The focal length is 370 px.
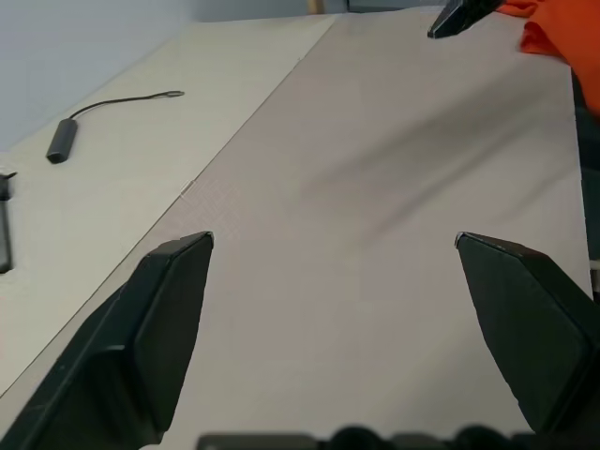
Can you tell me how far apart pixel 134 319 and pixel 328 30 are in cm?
73.7

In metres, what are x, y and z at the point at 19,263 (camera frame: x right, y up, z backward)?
(-0.294, -0.040, -0.385)

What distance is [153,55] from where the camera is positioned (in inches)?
30.74

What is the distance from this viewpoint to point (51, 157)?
0.519 m

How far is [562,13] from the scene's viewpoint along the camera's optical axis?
449 mm

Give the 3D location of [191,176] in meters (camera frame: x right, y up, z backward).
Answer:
(-0.123, 0.058, -0.429)

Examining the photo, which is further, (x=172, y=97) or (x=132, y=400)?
(x=172, y=97)

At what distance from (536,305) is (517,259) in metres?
0.010

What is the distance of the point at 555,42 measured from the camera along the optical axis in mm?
444

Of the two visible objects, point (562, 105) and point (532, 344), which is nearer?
point (532, 344)

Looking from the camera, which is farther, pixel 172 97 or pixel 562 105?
pixel 172 97

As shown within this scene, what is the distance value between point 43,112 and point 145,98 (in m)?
0.171

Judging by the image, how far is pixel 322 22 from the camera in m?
0.724

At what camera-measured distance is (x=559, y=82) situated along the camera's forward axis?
1.378 feet

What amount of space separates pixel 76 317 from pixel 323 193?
0.250 m

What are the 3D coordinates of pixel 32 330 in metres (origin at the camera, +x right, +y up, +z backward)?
(-0.233, -0.092, -0.320)

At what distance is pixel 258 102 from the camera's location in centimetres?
53.5

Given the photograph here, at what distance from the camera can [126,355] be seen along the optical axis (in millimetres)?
58

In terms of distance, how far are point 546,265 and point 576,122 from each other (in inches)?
15.21

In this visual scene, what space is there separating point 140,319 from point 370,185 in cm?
31.5

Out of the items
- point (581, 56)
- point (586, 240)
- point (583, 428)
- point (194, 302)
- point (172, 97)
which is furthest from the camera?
point (172, 97)

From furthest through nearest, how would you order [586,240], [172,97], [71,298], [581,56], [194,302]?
[172,97], [581,56], [71,298], [586,240], [194,302]

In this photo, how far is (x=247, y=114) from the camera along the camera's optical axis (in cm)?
51.5
